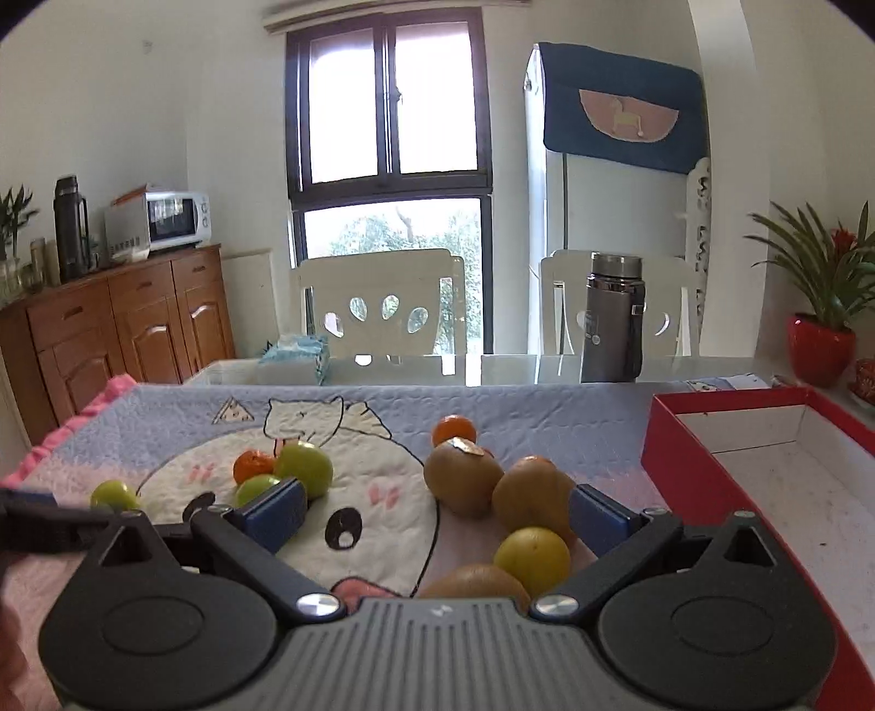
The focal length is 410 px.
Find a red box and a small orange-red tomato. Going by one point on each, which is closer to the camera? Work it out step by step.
Red box: pixel (697, 487), depth ≈ 23.6 cm
Small orange-red tomato: pixel (454, 425), depth ≈ 35.7 cm
Comparison: 23.6 < 35.7
Answer: red box
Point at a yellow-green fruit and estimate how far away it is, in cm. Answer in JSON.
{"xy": [302, 460], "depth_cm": 30.4}
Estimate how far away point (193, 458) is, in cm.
35.6
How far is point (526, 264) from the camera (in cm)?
187.6
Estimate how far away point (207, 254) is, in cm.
165.6
